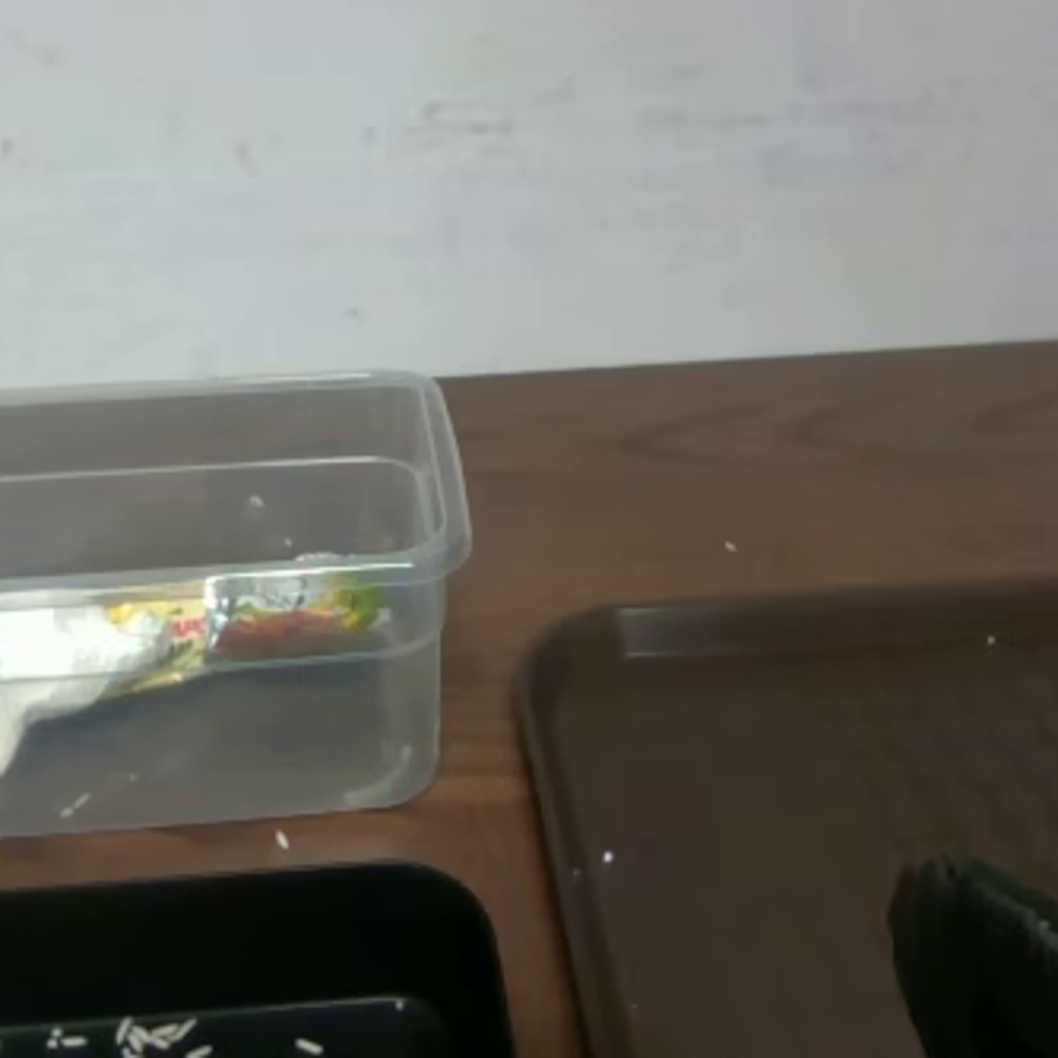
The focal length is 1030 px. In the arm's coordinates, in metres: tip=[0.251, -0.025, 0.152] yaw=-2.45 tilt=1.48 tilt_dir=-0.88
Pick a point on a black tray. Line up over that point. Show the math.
Black tray: at (340, 958)
Going straight down, the gripper lands: below the image
Gap right in the image: about -0.021 m
Gap up in the image: about 0.105 m
Image right, in the arm's axes = (cos(yaw), sin(yaw)) = (cos(-2.45), sin(-2.45)) = (-0.770, -0.638)
Image up, in the arm's axes = (-sin(yaw), cos(yaw)) = (0.638, -0.770)
Move = gap right * image right + gap up * image up = -0.021 * (-0.770, -0.638) + 0.105 * (0.638, -0.770) = (0.083, -0.067) m
New position = tip + move = (0.251, -0.025) + (0.083, -0.067) = (0.334, -0.092) m
Distance to move = sqrt(0.083^2 + (-0.067)^2) = 0.107 m
Lined up before moving (within 0.02 m)? 0.107 >= 0.02, so no
